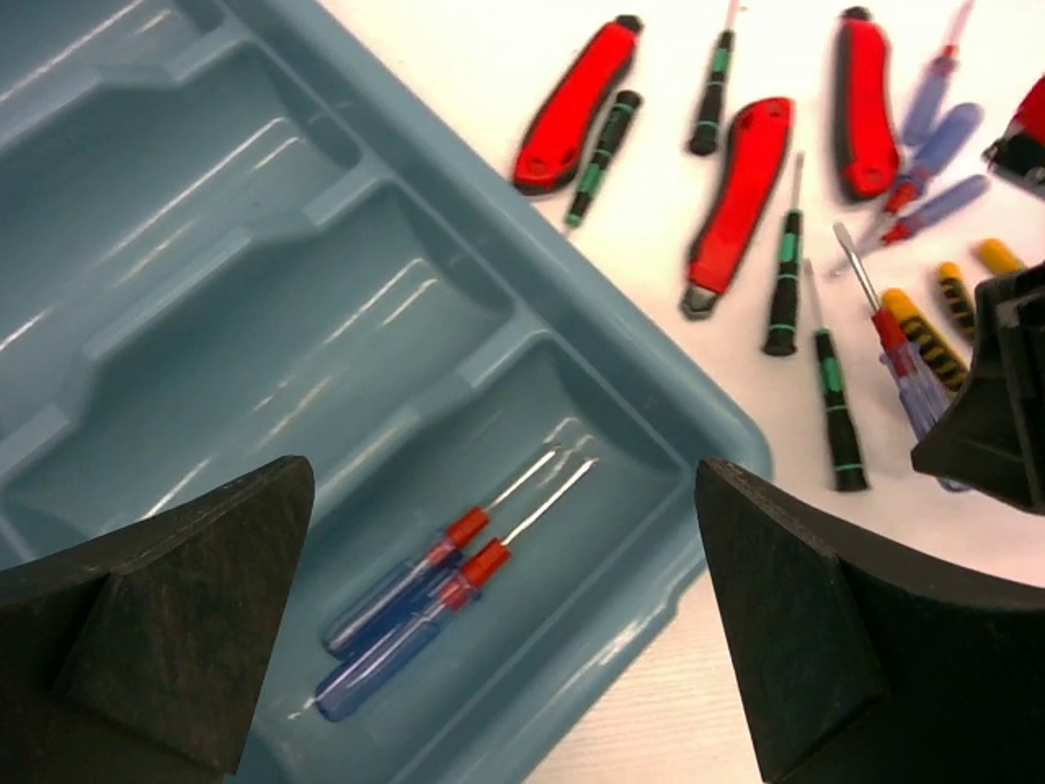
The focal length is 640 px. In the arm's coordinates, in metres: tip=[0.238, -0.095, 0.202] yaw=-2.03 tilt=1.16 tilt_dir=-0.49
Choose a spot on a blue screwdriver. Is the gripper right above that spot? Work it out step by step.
Blue screwdriver: pixel (426, 613)
Going straight down, the gripper lands at: (491, 532)
Offset right in the picture ≈ -0.031 m
Offset up in the picture ≈ -0.041 m
Picture right, in the arm's axes = (cos(yaw), sin(yaw)) = (cos(-2.03), sin(-2.03)) = (-0.443, -0.896)
Picture up, in the arm's axes = (-sin(yaw), cos(yaw)) = (0.896, -0.443)
Move = offset right × picture right + offset up × picture up = -0.031 × (-0.443, -0.896) + (-0.041) × (0.896, -0.443) = (-0.023, 0.046) m
Goal = tip + move = (0.238, -0.095) + (-0.023, 0.046) = (0.215, -0.049) m
Distance to move = √((-0.023)² + 0.046²) = 0.051 m
Lined up (within 0.02 m)? 0.051 ≥ 0.02, so no
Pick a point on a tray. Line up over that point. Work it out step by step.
Tray: pixel (263, 262)
Going straight down, the gripper lands at: (491, 532)
Offset right in the picture ≈ -0.113 m
Offset up in the picture ≈ 0.126 m
Picture right, in the arm's axes = (cos(yaw), sin(yaw)) = (cos(-2.03), sin(-2.03)) = (-0.443, -0.896)
Picture up, in the arm's axes = (-sin(yaw), cos(yaw)) = (0.896, -0.443)
Move = offset right × picture right + offset up × picture up = -0.113 × (-0.443, -0.896) + 0.126 × (0.896, -0.443) = (0.163, 0.045) m
Goal = tip + move = (0.238, -0.095) + (0.163, 0.045) = (0.401, -0.050) m
Distance to move = √(0.163² + 0.045²) = 0.169 m
Lined up before the move (within 0.02 m)? 0.169 ≥ 0.02, so no
